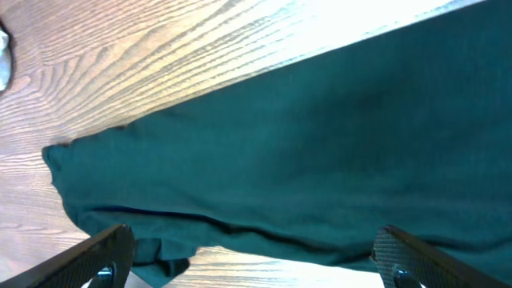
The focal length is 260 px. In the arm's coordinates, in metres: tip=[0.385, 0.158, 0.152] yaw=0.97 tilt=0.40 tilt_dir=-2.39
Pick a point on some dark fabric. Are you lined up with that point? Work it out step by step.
Dark fabric: at (353, 143)
Where the gripper would land: (322, 127)
Offset right in the image ≈ 0.027 m
Offset up in the image ≈ -0.012 m
Image right, in the arm's axes = (cos(yaw), sin(yaw)) = (cos(0.97), sin(0.97)) = (0.565, 0.825)
Image up, in the arm's axes = (-sin(yaw), cos(yaw)) = (-0.825, 0.565)
Move = offset right × image right + offset up × image up = 0.027 × (0.565, 0.825) + (-0.012) × (-0.825, 0.565) = (0.025, 0.015) m
Goal = tip + move = (0.385, 0.158) + (0.025, 0.015) = (0.410, 0.173) m
Length of the move = √(0.025² + 0.015²) = 0.029 m
Lined up (within 0.02 m)? 0.029 ≥ 0.02, so no
